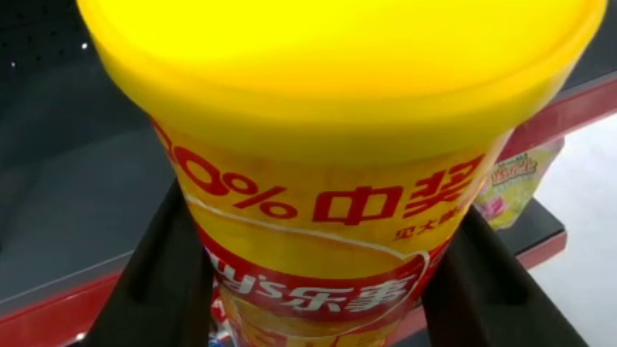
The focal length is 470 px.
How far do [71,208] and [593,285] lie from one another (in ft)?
5.084

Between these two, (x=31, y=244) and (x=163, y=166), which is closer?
(x=31, y=244)

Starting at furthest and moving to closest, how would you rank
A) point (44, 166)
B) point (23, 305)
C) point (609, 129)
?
1. point (609, 129)
2. point (44, 166)
3. point (23, 305)

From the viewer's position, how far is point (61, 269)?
0.324 meters

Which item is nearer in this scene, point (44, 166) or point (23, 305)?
point (23, 305)

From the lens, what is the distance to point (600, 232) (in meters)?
1.578

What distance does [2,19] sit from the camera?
1.481 feet

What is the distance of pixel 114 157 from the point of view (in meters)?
0.406

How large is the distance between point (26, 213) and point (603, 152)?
196.1 cm

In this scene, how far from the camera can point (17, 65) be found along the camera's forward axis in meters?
0.483

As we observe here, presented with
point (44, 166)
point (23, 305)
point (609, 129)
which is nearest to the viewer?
point (23, 305)

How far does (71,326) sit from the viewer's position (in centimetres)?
32.2

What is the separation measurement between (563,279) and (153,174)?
1.441m

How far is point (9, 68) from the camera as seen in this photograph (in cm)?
48.0

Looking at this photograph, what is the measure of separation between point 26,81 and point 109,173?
0.615ft

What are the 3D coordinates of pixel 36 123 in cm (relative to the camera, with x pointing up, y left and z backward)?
(4.8, 26.6, -43.5)

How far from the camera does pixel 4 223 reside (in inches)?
13.89

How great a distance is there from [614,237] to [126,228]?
167.2cm

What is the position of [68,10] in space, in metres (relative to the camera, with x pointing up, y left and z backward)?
(0.173, 0.254, -0.476)

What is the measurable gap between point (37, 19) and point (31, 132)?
0.130 meters

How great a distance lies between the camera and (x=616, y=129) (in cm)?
188.3

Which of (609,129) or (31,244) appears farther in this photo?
(609,129)

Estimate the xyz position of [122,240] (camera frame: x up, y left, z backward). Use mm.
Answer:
(-51, 142, -343)
